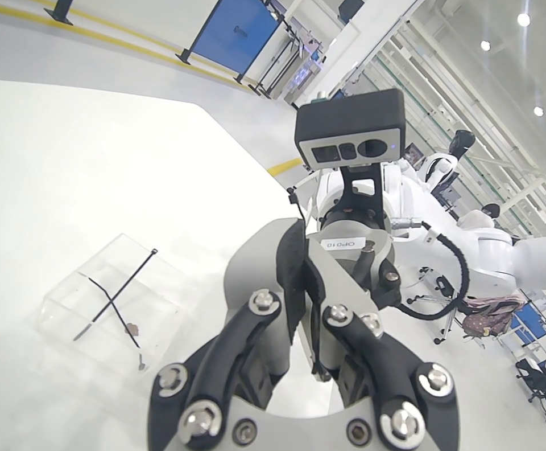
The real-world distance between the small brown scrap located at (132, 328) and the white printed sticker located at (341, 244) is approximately 20.4 centimeters.
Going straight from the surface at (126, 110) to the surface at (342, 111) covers 47.9 centimeters.
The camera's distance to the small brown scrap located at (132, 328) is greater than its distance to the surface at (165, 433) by 19.0 centimeters.
